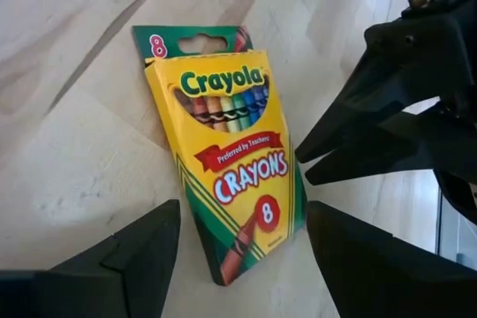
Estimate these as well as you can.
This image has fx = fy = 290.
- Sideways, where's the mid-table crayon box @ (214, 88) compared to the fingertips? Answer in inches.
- 0.5 in to the left
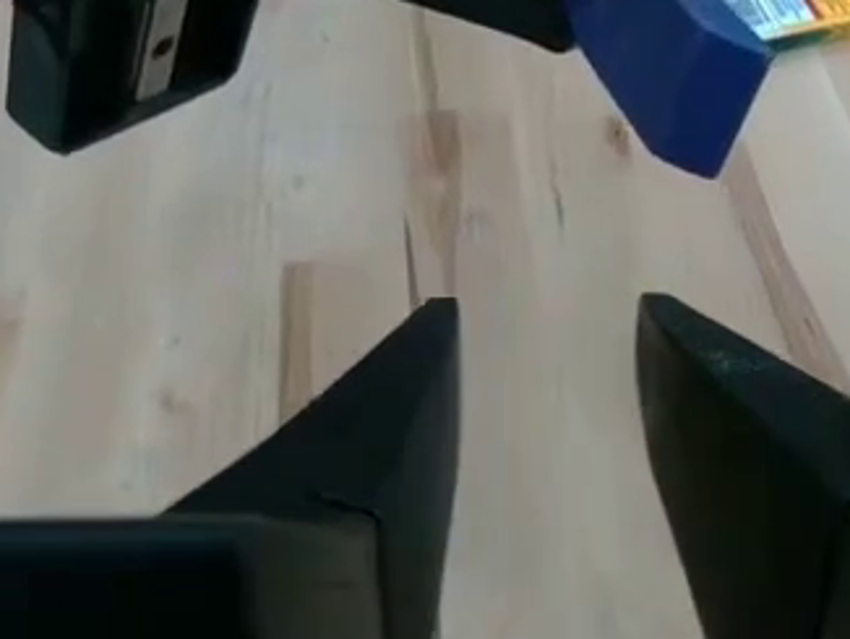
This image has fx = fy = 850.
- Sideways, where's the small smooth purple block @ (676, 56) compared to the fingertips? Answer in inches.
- 0.5 in to the right
